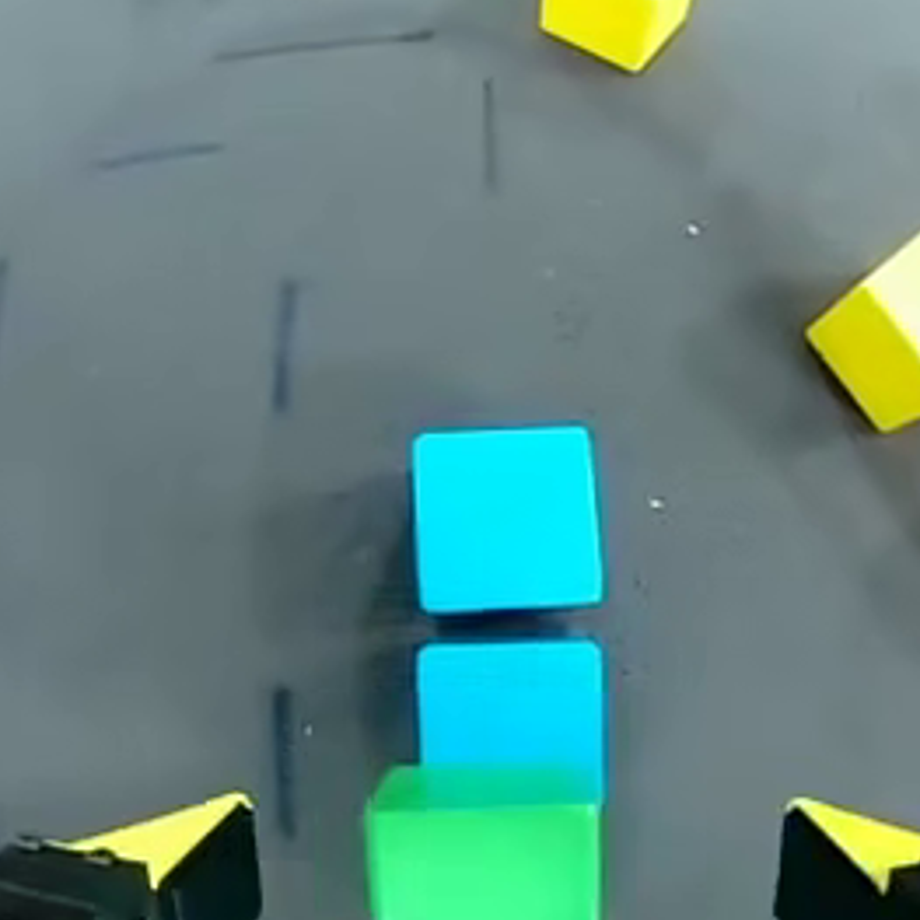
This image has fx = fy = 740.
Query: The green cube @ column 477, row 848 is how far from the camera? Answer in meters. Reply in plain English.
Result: The estimated depth of the green cube @ column 477, row 848 from the camera is 0.09 meters.
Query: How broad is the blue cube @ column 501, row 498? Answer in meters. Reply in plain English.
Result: The width of the blue cube @ column 501, row 498 is 0.03 meters.
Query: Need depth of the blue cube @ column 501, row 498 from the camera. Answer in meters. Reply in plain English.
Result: The z-distance from the camera to the blue cube @ column 501, row 498 is 0.12 meters.
